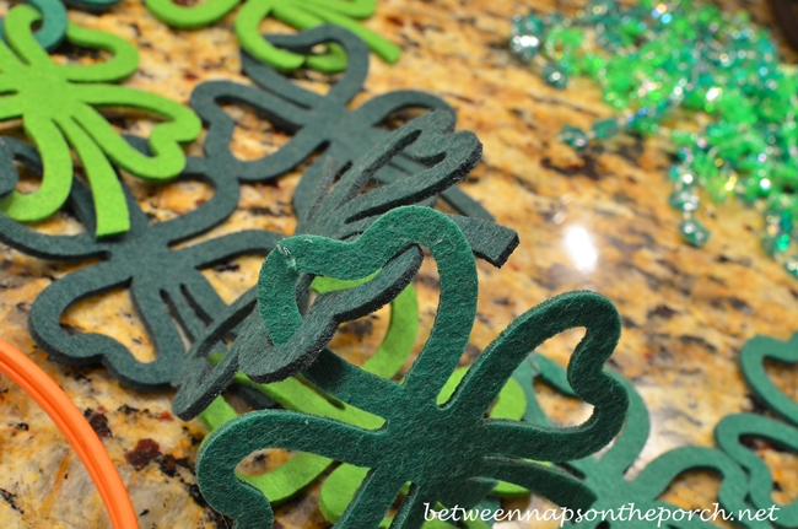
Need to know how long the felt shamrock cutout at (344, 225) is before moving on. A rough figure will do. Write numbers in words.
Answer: Eight centimetres
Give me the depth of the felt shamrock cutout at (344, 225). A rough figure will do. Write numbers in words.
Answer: Twenty-four centimetres
